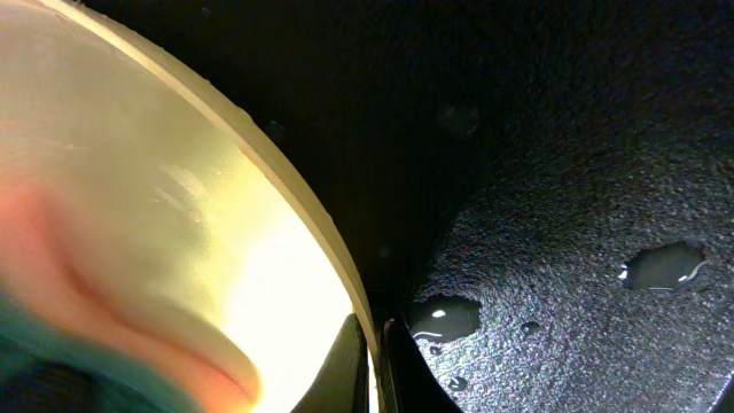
Operator: If I drew a straight line from pixel [29, 178] to pixel [257, 64], how long would it be? (Unit: cm) A rough figure will do. Just the number.
Robot: 8
Operator: How far is pixel [295, 186] away from pixel [170, 152]? (Unit: cm) A rough figure will do. Just the number.
Robot: 3
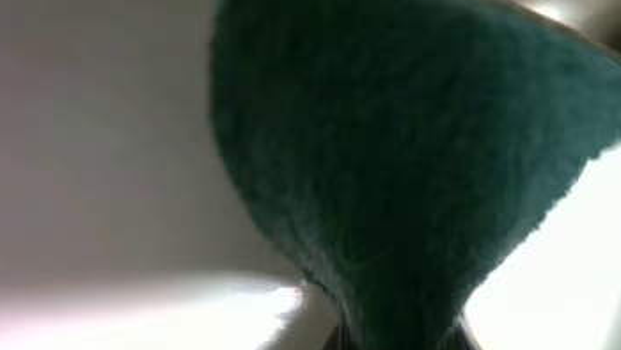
Operator: If I drew a straight line from pixel [36, 89] to pixel [563, 318], how long would it be? (Unit: cm) A rough figure will do. Just the number.
Robot: 12
Operator: How far is pixel [34, 217] away from pixel [196, 107]? (Unit: cm) A rough figure will do. Just the number.
Robot: 3
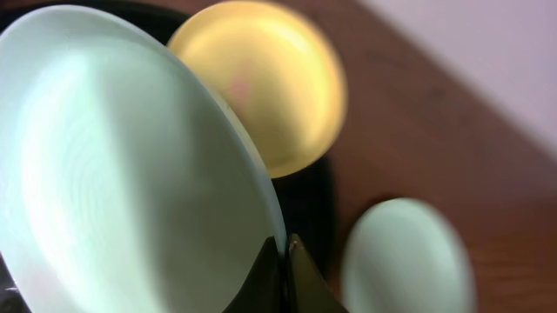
Operator: If I drew a straight line from pixel [484, 297] to pixel [139, 18], how long would it be? (Unit: cm) A rough figure will do. Just the number.
Robot: 53
Operator: How far is pixel [305, 224] away from pixel [41, 106]? (Unit: cm) A rough figure will do. Just the number.
Robot: 23
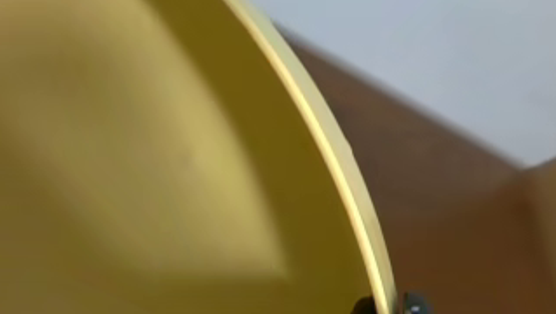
Operator: If I drew a straight line from pixel [122, 142] to pixel [384, 44], how long would it be? (Unit: cm) A rough figure will do. Just the number.
Robot: 52
Operator: How far is pixel [54, 180] away from pixel [447, 152]? (Unit: cm) A rough figure will do. Just the number.
Robot: 65
